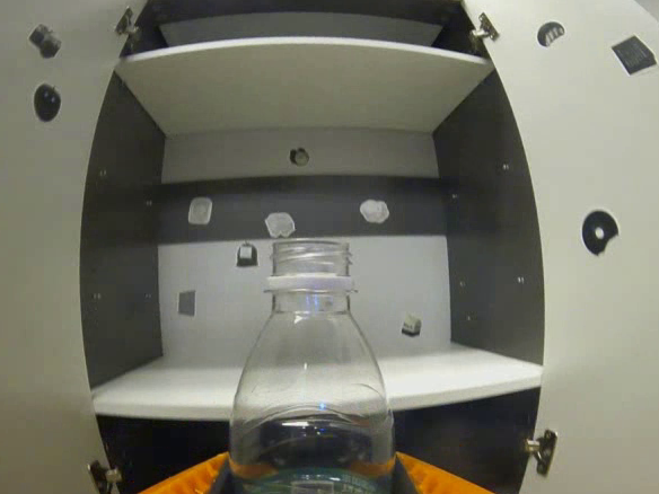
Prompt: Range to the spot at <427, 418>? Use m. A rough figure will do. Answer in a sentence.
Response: The z-distance from the camera to the spot at <427, 418> is 0.50 m.

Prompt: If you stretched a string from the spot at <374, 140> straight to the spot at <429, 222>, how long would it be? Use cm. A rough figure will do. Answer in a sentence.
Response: The segment joining the spot at <374, 140> and the spot at <429, 222> has a length of 20 cm.

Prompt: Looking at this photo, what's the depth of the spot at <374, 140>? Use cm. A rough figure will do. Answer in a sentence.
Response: The estimated depth of the spot at <374, 140> from the camera is 64 cm.

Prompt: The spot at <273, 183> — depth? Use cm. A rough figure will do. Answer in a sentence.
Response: The spot at <273, 183> is at a depth of 59 cm.

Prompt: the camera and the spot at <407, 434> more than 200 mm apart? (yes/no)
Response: Yes

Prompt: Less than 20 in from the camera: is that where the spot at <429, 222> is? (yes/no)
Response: No

